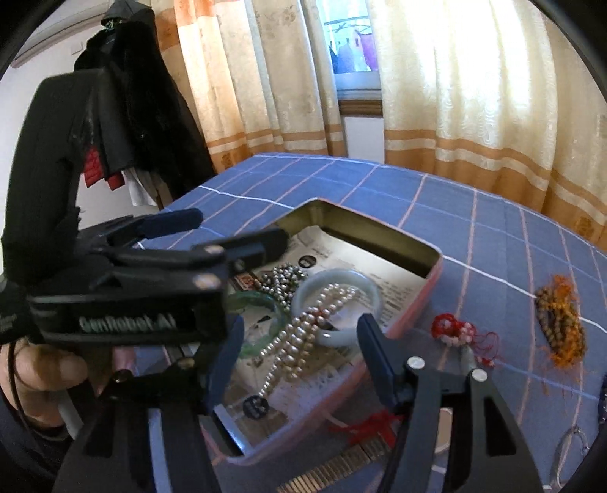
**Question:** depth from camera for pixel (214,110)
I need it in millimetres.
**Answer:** 851

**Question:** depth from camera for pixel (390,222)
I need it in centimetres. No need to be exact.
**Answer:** 26

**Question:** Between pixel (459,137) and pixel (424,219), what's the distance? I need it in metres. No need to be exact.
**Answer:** 0.45

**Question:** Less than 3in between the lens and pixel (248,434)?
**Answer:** no

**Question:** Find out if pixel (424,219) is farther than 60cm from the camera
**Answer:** no

